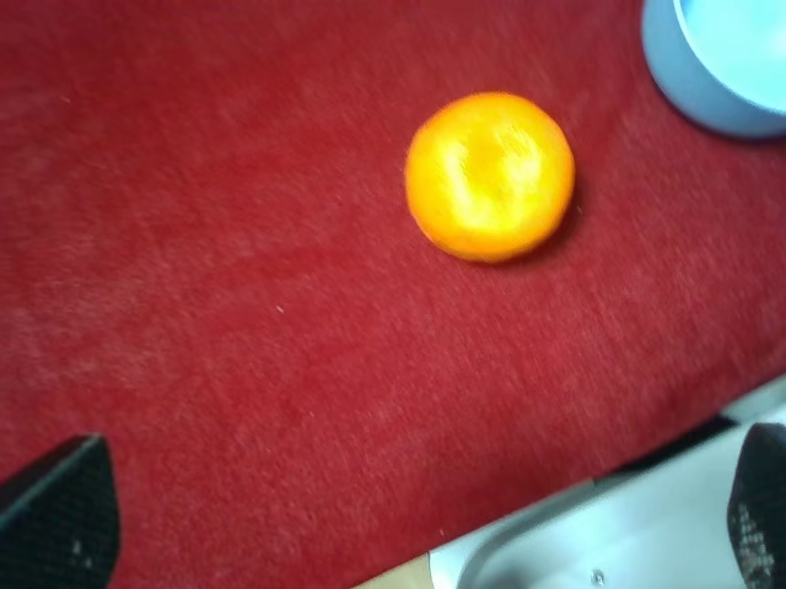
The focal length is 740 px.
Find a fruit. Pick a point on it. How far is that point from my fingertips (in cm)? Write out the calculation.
Where the fingertips would meet: at (420, 480), depth ≈ 12.4 cm
Fruit: at (490, 176), depth ≈ 30.8 cm
Ahead = object depth - fingertip depth = 30.8 - 12.4 = 18.4 cm
Right of the fingertips ≈ 3.4 cm
Down from the fingertips ≈ -8.1 cm
Distance = sqrt(ahead^2 + right^2 + down^2) = sqrt(18.4^2 + 3.4^2 + (-8.1)^2) = 20.4 cm
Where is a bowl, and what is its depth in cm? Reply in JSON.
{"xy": [688, 92], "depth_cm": 34.9}
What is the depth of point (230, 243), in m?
0.35
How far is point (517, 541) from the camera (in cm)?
50.6
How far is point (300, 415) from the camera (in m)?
0.35
